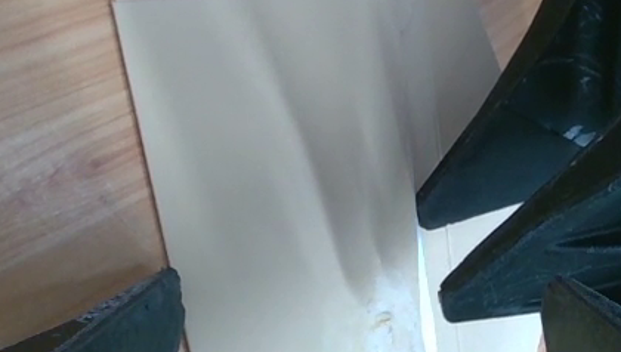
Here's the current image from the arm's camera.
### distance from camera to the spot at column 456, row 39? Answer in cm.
23.2 centimetres.

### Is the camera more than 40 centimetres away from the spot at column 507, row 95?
No.

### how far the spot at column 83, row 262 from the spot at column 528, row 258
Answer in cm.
10.7 centimetres.

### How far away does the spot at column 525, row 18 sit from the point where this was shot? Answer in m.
0.265 metres.

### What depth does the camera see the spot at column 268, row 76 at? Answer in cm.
17.5 centimetres.

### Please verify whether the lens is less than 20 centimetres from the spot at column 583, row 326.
Yes.

